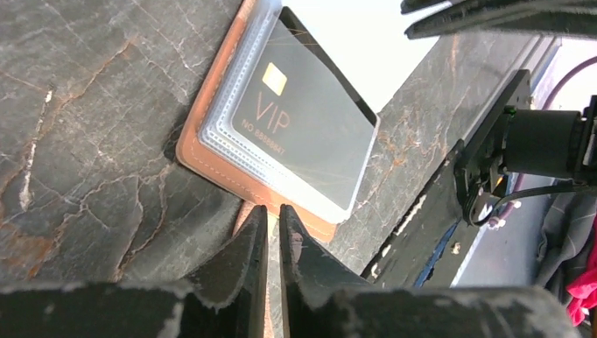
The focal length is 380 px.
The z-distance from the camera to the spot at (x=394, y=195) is 10.1 inches.
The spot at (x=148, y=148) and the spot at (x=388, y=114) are 6.1 inches apart.
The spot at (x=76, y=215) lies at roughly 4.3 inches from the camera.
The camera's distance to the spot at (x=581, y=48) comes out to 22.8 inches.
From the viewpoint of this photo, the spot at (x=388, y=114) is 9.3 inches away.
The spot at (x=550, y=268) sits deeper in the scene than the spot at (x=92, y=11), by 20.3 inches.
